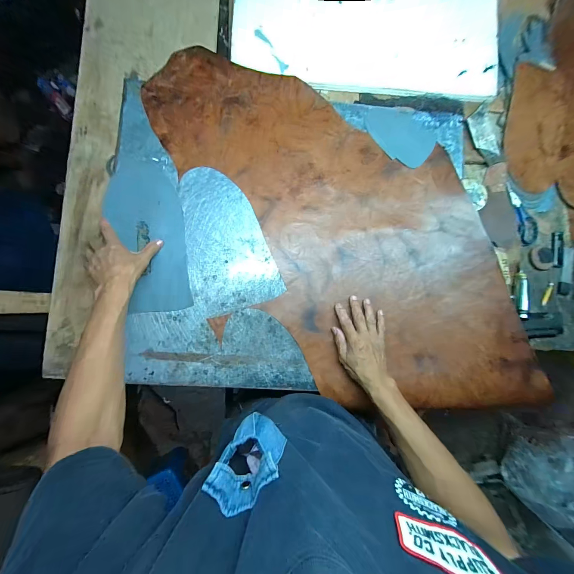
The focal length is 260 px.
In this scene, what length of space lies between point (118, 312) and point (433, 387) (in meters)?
0.58

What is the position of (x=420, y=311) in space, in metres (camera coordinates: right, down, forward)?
(0.280, 0.051, 0.541)

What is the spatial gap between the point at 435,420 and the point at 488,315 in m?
1.34

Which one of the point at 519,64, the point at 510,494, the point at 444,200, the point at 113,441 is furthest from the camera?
the point at 510,494

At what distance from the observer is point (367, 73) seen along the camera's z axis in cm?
58.4

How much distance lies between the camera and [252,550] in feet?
0.61

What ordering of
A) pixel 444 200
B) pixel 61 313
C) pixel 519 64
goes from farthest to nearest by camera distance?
pixel 519 64, pixel 444 200, pixel 61 313

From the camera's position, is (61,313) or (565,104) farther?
(565,104)

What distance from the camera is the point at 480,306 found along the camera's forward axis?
20.98 inches

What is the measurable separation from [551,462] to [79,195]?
204.4 cm

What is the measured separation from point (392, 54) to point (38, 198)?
1.55 m

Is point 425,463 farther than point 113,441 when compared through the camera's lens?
Yes

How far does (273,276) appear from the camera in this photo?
0.54m

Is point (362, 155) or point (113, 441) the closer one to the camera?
point (113, 441)

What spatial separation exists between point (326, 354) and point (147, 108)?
2.076 ft

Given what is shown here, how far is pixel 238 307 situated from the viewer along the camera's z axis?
52.6 cm

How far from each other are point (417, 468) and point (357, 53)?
0.83 metres

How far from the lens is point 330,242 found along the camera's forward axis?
1.799ft

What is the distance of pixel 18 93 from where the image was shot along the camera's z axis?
1.09 m

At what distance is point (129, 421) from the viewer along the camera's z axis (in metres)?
1.30

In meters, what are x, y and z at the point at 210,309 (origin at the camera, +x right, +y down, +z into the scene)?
(-0.154, 0.046, 0.523)

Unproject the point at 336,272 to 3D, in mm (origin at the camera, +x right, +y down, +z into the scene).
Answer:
(104, -30, 543)

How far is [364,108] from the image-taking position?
58.5cm
